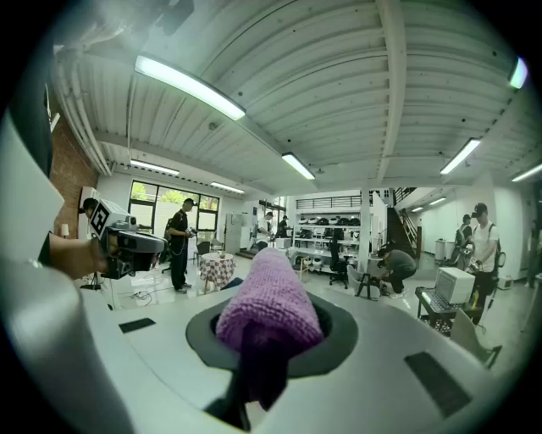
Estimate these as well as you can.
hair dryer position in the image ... Not in view.
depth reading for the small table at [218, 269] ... 2.15 meters.
